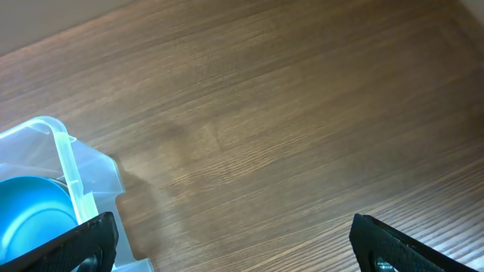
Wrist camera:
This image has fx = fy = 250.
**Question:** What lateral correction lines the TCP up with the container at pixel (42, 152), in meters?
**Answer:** Left by 0.254 meters

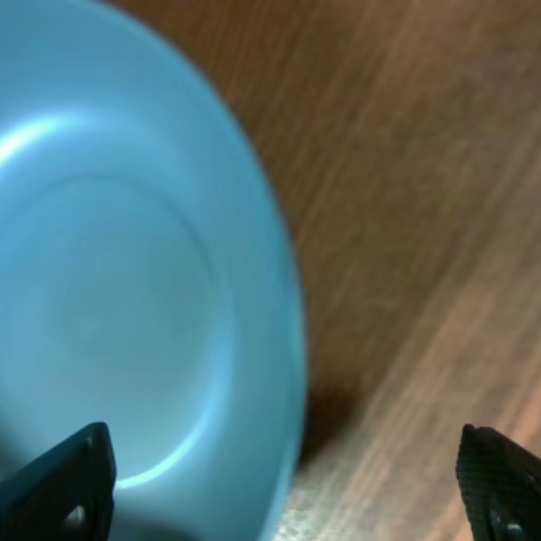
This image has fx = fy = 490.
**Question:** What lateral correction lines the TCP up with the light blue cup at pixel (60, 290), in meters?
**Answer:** Left by 0.092 meters

